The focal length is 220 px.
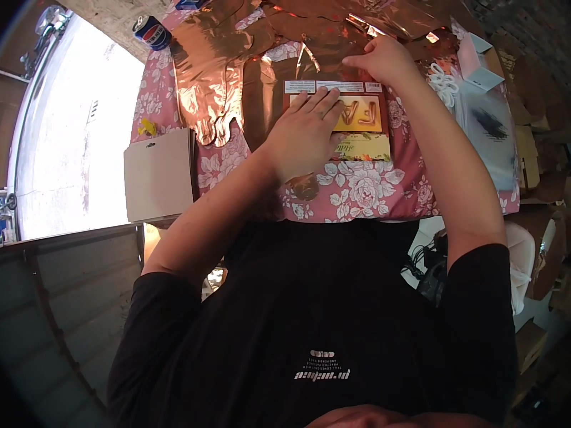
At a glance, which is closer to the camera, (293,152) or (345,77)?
(293,152)

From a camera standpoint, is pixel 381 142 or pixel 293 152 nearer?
pixel 293 152

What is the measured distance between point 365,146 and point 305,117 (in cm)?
12.1

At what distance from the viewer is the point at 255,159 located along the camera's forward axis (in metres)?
0.304

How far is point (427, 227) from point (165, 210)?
85.3 centimetres

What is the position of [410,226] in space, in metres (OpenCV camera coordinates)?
(0.383, 0.043, 0.597)

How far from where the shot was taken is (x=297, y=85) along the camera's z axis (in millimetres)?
365

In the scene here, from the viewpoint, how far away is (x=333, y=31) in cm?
33.1

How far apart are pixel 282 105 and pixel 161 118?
27.3cm

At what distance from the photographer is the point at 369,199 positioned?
0.368m

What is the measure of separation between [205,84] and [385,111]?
367mm

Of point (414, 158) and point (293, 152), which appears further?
point (414, 158)

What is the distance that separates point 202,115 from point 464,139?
45.6 cm

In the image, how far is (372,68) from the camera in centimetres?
27.3

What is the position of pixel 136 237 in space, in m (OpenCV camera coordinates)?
(-1.012, 0.163, 1.237)

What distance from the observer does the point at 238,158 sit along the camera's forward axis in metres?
0.387

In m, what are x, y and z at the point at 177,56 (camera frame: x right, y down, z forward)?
(-0.277, -0.385, 0.389)

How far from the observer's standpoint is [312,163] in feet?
1.066

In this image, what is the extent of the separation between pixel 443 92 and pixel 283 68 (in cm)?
33.3

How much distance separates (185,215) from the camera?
0.999ft

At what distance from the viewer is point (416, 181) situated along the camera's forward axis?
1.175 feet
